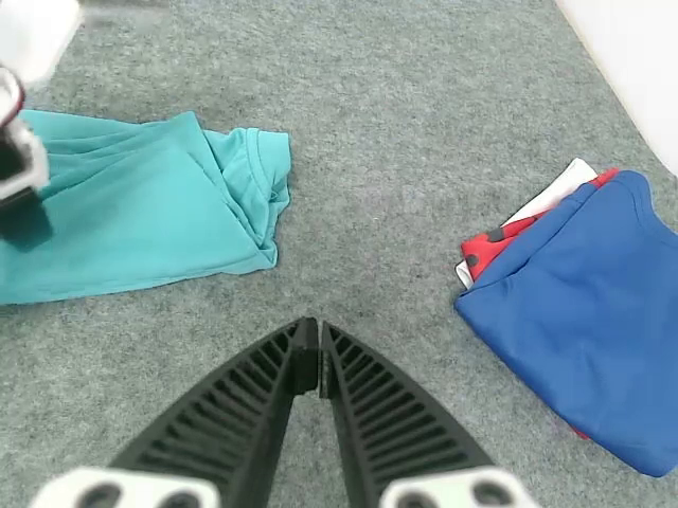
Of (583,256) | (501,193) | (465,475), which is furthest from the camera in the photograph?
(501,193)

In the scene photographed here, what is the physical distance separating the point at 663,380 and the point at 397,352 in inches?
6.35

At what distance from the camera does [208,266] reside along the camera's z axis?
292 mm

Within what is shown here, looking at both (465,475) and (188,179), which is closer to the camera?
(465,475)

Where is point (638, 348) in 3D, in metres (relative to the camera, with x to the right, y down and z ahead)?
(0.179, 0.059, 0.298)

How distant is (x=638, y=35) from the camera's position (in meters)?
0.489

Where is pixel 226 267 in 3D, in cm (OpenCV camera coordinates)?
(-7.7, 0.8, 29.6)

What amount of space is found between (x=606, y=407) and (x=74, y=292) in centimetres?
30.8

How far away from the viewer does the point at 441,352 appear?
310mm

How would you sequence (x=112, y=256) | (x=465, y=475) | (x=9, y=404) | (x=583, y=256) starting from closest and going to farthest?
(x=465, y=475) < (x=9, y=404) < (x=112, y=256) < (x=583, y=256)

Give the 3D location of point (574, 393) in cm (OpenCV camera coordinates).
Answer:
(13.1, 8.1, 28.0)

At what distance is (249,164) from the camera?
299mm

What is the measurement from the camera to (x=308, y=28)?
0.418 m

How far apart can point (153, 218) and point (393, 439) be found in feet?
0.780

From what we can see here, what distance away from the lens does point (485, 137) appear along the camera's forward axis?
1.359 feet

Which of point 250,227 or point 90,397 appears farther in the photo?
point 250,227

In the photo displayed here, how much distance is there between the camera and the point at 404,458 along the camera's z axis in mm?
85

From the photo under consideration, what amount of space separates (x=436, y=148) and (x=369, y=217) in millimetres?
97

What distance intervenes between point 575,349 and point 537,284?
0.045 meters

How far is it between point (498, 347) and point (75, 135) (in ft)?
0.964

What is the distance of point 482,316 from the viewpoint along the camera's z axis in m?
0.297

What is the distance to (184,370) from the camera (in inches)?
10.36

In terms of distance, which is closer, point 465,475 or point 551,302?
point 465,475
